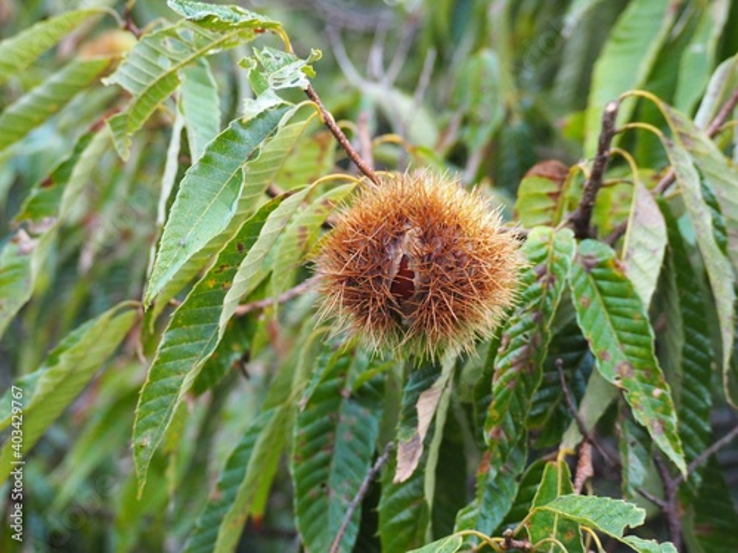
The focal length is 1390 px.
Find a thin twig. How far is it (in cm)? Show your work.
Location: (595, 174)
Edge pixels: (577, 236), (616, 102)
Span in pixels = sqrt((616 - 577)^2 + (236 - 102)^2) = 140 px
Physical span ≈ 5.2 cm
Depth = focal length * physical span / span in pixels = 1390 * 5.2 / 140 = 51.6 cm
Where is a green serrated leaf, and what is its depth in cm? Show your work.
Location: (189, 345)
Edge pixels: (139, 487), (278, 198)
Span in pixels = sqrt((278 - 139)^2 + (487 - 198)^2) = 321 px
Physical span ≈ 10.4 cm
Depth = focal length * physical span / span in pixels = 1390 * 10.4 / 321 = 45.0 cm
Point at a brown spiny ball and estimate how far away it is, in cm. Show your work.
Location: (418, 266)
Edge pixels: (318, 264), (518, 267)
Span in pixels = sqrt((518 - 318)^2 + (267 - 264)^2) = 200 px
Physical span ≈ 6.5 cm
Depth = focal length * physical span / span in pixels = 1390 * 6.5 / 200 = 45.2 cm
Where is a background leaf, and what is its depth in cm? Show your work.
Location: (625, 344)
Edge pixels: (580, 244), (684, 471)
Span in pixels = sqrt((684 - 580)^2 + (471 - 244)^2) = 250 px
Physical span ≈ 8.5 cm
Depth = focal length * physical span / span in pixels = 1390 * 8.5 / 250 = 47.3 cm
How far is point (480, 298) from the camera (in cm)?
44.8
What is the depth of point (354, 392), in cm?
54.0
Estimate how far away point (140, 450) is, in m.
0.446
